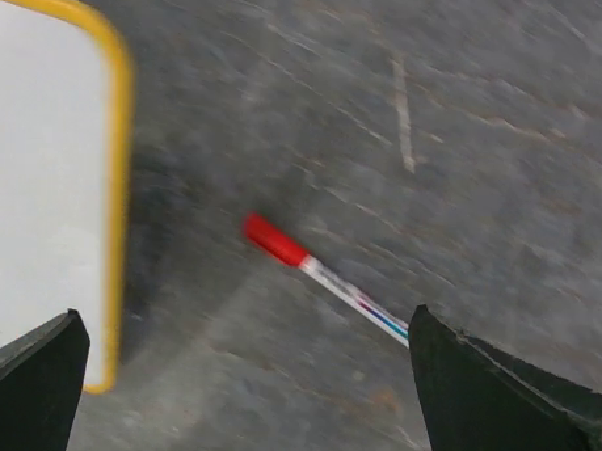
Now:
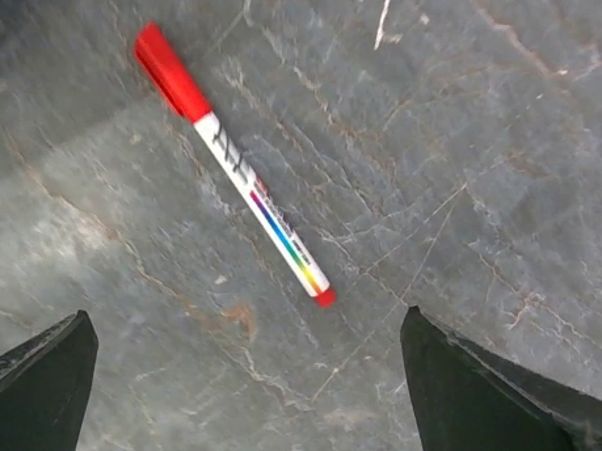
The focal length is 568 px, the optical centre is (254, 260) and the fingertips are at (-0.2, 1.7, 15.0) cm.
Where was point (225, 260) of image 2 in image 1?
[357, 359]
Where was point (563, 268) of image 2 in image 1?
out of view
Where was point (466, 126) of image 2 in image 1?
[501, 198]
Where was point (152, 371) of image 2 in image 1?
out of view
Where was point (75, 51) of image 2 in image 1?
[206, 248]
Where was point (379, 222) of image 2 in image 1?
[464, 291]
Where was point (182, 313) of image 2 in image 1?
[339, 411]
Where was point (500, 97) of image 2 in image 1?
[519, 169]
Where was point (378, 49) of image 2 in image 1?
[413, 171]
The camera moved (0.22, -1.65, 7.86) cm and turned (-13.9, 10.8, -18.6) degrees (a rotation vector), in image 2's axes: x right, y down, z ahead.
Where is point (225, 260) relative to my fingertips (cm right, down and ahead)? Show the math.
Match in image 1: (357, 359)
Lens distortion: small
Corrected for the turn = (357, 359) rotated by (13.9, -10.8, 18.6) degrees = (236, 232)
Parallax in y = 232 − 260 = -28 px
Pixels from centre = 232 − 260 = -28 px
Depth = (focal length × move down − pixels from centre × move ahead) ÷ parallax = (568 × (-1.65) − (-28) × 7.86) ÷ (-28) = (-937.2 − (-220.08)) ÷ (-28) = -717.12 ÷ (-28) = 25.6 cm
Right of the camera = (x − centre x) × depth ÷ focal length = (225 − 254) × 25.6 ÷ 568 = -1.3 cm
Down from the camera = (y − centre y) × depth ÷ focal length = (260 − 260) × 25.6 ÷ 568 = 0.0 cm
Offset = (right, down, depth) − fingertips = (-1.3, 0.0, 25.6) − (-0.2, 1.7, 15.0) = (-1.1, -1.7, 10.6) cm
Is that point where the fingertips would close? no
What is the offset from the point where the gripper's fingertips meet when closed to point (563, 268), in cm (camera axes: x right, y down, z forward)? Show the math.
Match in image 1: out of view, so can't triangulate
Estimated depth ≈ 27.6 cm
Right of the camera = (x − centre x) × depth ÷ focal length = (563 − 254) × 27.6 ÷ 568 = 15.0 cm
Down from the camera = (y − centre y) × depth ÷ focal length = (268 − 260) × 27.6 ÷ 568 = 0.4 cm
Offset = (right, down, depth) − fingertips = (15.0, 0.4, 27.6) − (-0.2, 1.7, 15.0) = (15.2, -1.3, 12.6) cm
Is that point where the fingertips would close? no
